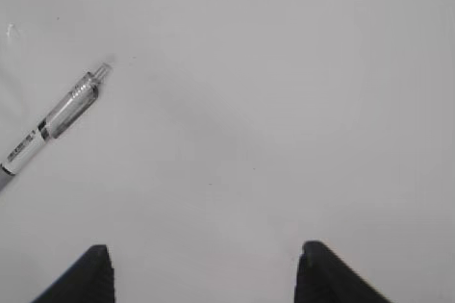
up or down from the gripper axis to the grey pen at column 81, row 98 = down
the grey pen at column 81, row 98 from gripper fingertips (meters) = 0.217
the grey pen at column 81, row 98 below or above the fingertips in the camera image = above
